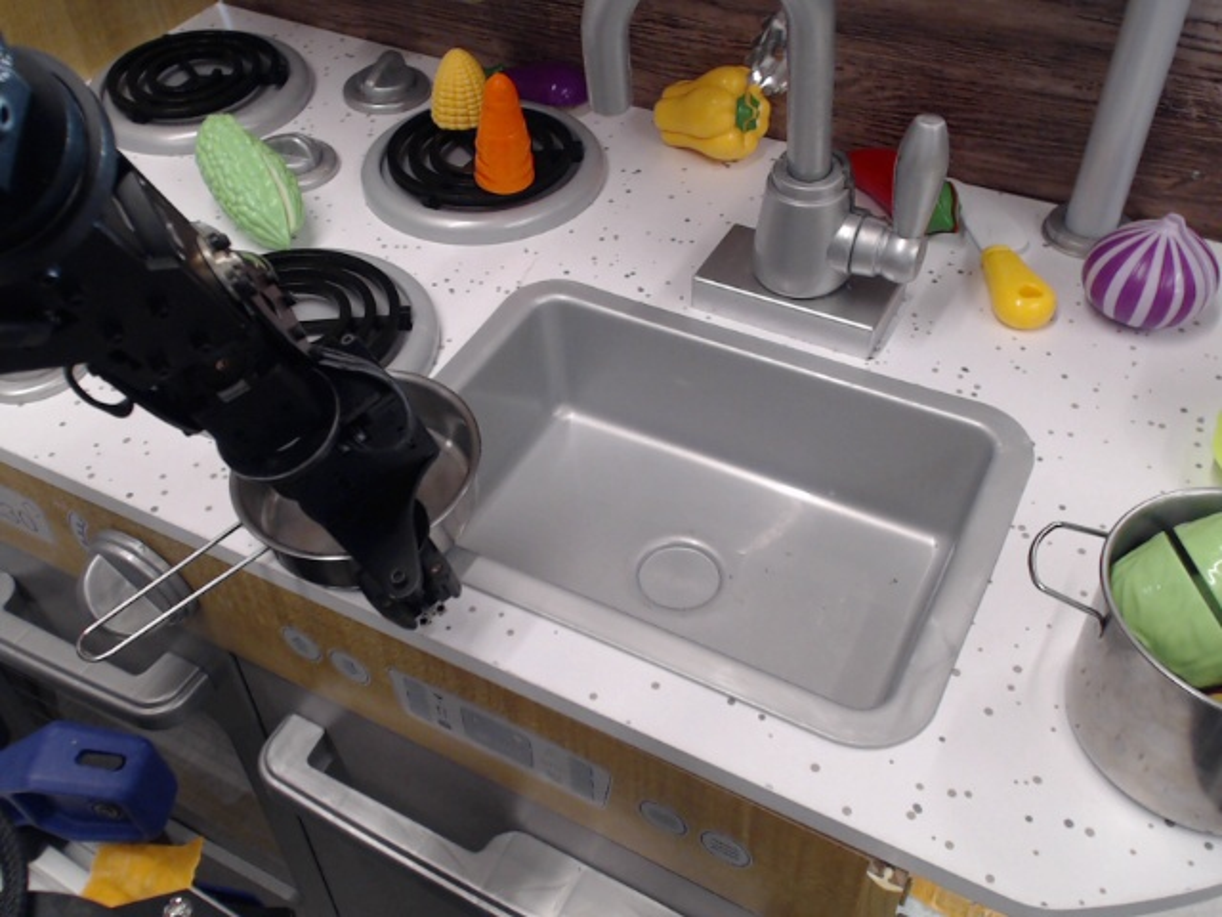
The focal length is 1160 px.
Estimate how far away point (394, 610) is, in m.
0.398
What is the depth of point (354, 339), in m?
0.367
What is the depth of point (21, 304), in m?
0.240
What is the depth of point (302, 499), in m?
0.366
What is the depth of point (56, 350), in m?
0.261
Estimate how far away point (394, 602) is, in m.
0.394
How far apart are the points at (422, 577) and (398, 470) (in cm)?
3.8
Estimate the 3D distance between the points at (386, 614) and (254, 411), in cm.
9.7
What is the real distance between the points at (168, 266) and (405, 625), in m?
0.192
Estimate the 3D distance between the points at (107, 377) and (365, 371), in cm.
8.1
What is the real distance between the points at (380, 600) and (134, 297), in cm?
15.8
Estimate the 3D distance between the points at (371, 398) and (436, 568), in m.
0.072
